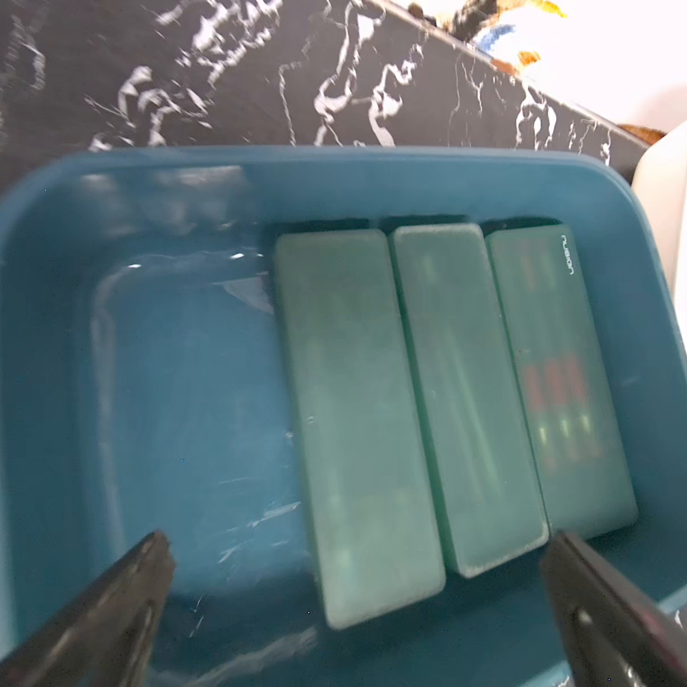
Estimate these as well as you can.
**What is the Euclidean distance from the gripper fingertips to the outermost case at (561, 381)?
A: 21cm
B: 94cm
C: 44cm
D: 201cm**
A: 21cm

**fingers -> the blue box at (2, 356): lateral, vertical, depth?
A: 13cm left / 2cm up / 6cm forward
B: 13cm right / 2cm up / 6cm forward**
A: 13cm left / 2cm up / 6cm forward

